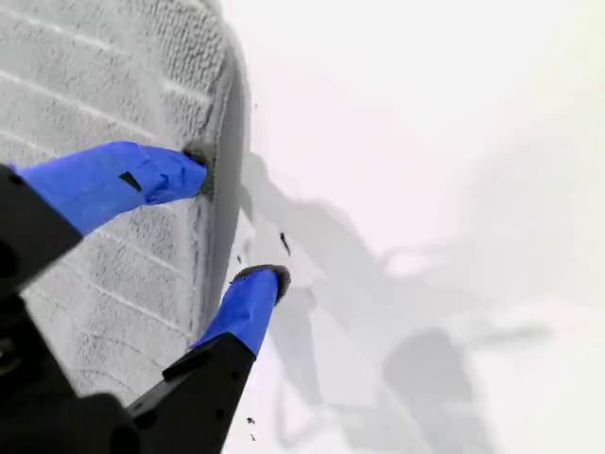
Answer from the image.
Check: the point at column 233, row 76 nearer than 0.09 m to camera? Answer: No
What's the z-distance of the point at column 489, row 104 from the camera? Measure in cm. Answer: 10.2 cm
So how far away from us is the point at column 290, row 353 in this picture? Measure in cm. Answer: 16.1 cm
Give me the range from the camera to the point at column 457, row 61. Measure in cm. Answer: 10.2 cm
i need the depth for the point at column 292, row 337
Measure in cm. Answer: 15.7 cm
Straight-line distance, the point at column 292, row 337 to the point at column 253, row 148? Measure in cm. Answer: 7.0 cm
